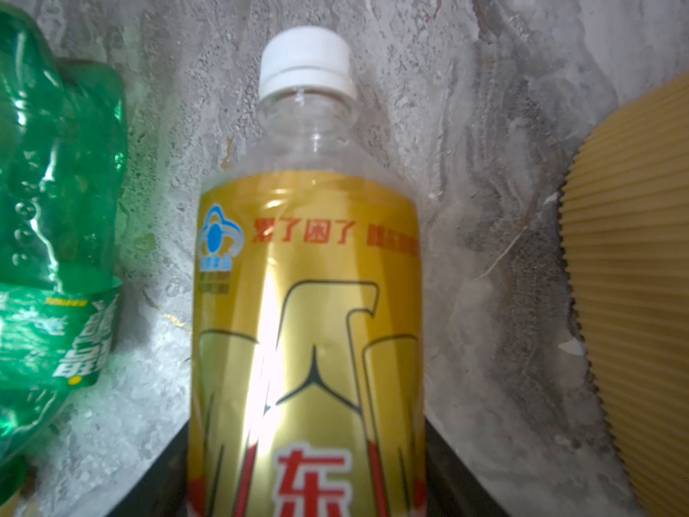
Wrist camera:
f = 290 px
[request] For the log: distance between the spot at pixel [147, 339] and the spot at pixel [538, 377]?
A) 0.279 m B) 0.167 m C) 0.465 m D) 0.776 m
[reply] B
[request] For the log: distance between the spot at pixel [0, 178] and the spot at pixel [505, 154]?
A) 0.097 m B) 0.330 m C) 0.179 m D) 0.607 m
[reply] C
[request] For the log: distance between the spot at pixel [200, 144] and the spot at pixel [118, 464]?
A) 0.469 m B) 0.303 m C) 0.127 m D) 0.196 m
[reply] C
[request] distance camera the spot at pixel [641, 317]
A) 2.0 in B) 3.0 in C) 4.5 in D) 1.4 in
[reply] C
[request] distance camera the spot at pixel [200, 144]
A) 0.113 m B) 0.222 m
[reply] A
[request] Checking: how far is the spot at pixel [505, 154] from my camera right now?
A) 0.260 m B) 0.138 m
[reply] B
